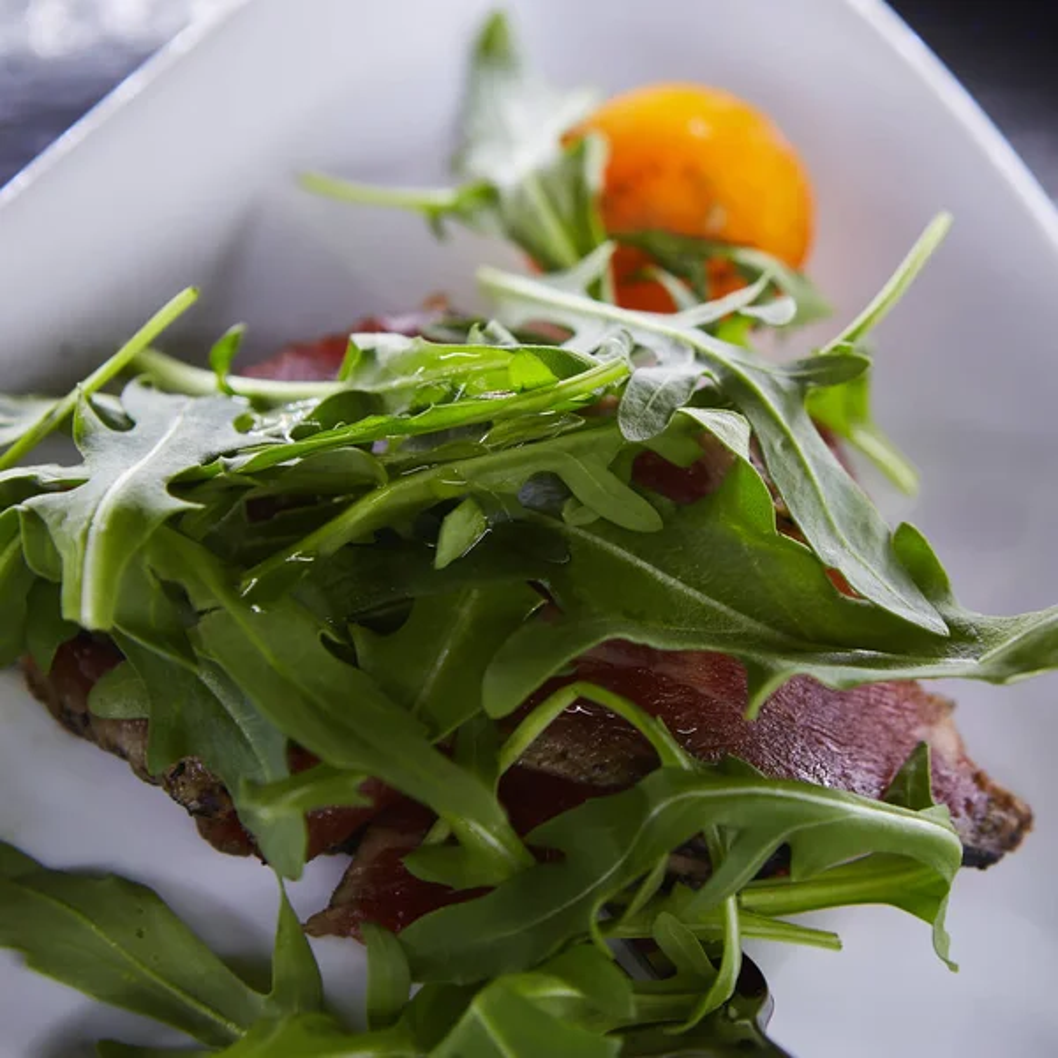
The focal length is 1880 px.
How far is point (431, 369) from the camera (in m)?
0.17
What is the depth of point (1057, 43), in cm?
29.3
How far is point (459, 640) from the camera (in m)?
0.17
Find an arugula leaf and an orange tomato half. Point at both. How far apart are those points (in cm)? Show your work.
Arugula leaf: pixel (655, 833), depth: about 16.1 cm
Orange tomato half: pixel (699, 180), depth: about 23.1 cm
Gap across the image: about 7.0 cm
Depth gap = 23.1 - 16.1 = 7.0 cm
Distance = sqrt(gap across the image^2 + depth gap^2) = sqrt(7.0^2 + 7.0^2) = 9.9 cm
